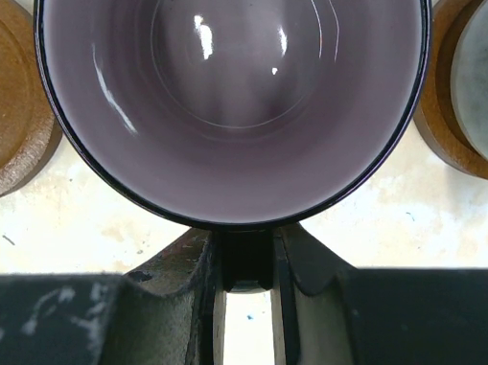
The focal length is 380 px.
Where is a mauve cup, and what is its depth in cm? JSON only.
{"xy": [233, 65], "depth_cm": 12.2}
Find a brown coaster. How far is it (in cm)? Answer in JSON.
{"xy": [7, 129], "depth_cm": 17.5}
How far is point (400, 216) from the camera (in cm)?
20.2
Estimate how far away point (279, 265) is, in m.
0.084
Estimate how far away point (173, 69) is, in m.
0.121
